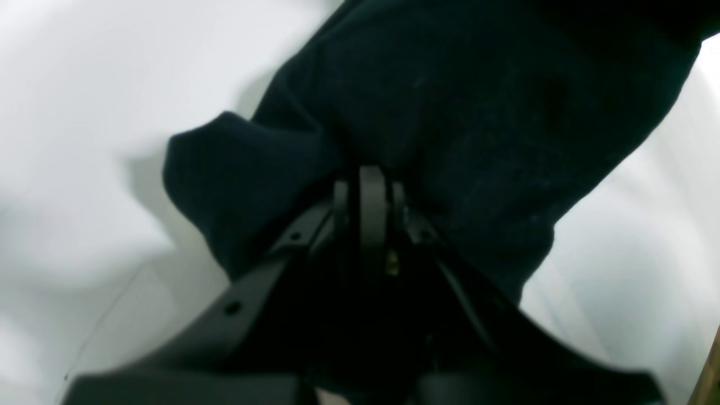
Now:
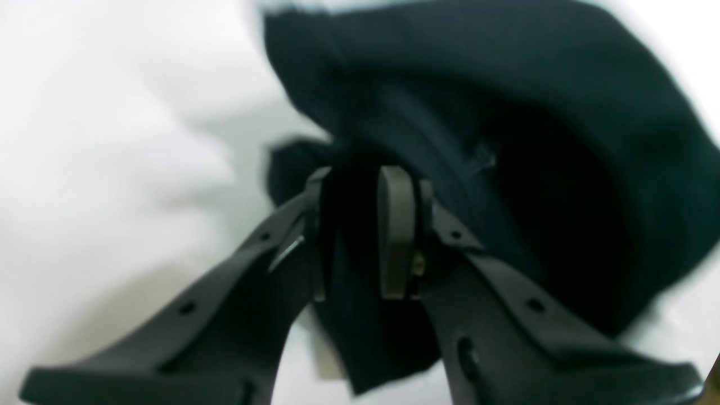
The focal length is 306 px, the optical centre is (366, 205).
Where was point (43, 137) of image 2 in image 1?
out of view
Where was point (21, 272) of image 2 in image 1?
out of view
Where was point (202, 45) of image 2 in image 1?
out of view
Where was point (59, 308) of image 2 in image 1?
out of view
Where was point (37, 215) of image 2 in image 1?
out of view
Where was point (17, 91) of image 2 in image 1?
out of view
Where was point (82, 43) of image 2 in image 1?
out of view
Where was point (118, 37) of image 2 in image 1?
out of view
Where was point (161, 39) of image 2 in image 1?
out of view
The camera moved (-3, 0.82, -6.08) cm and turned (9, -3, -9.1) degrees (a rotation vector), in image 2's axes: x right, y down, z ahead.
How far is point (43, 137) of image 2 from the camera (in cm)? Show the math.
Same point in image 1: out of view, so can't triangulate
Depth ~ 13.5 cm
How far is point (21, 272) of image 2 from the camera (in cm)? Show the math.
Same point in image 1: out of view, so can't triangulate
Depth ~ 12.6 cm
